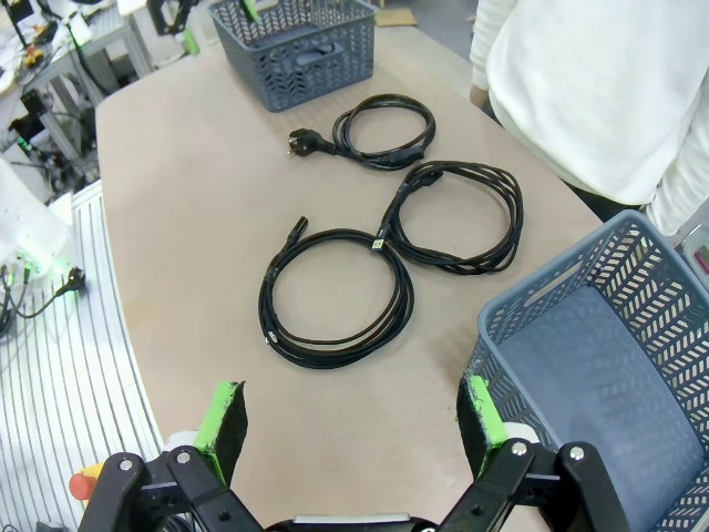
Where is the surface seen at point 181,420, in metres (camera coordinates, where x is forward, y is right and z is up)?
(0.380, -0.184, -0.155)

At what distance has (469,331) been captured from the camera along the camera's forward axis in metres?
0.409

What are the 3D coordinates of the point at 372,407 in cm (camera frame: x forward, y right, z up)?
(37.8, 1.8, -13.0)

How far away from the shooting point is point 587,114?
0.424 meters

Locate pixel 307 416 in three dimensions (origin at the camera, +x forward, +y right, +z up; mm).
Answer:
(378, -46, -140)

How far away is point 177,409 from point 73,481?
0.213 m

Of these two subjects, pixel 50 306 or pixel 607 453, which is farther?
pixel 50 306

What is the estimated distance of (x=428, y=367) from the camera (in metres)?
0.394

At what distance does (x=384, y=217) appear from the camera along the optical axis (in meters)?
0.464

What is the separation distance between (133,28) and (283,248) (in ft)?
3.975

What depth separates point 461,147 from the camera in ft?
1.789

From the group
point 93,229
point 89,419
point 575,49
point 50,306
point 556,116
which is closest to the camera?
point 575,49

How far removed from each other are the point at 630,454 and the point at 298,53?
67.7 cm

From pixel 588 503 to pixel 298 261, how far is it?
1.380 feet

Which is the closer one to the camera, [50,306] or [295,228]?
[295,228]

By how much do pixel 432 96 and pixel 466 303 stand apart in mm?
374

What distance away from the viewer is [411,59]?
67.7 centimetres

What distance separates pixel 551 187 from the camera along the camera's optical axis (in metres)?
0.500

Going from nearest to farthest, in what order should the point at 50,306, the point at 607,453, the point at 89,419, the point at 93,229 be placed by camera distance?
the point at 607,453 < the point at 89,419 < the point at 50,306 < the point at 93,229

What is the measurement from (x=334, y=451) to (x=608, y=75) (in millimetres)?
525

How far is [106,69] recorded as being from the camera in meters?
1.593

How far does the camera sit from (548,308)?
0.406 metres

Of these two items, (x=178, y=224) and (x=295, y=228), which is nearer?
(x=295, y=228)
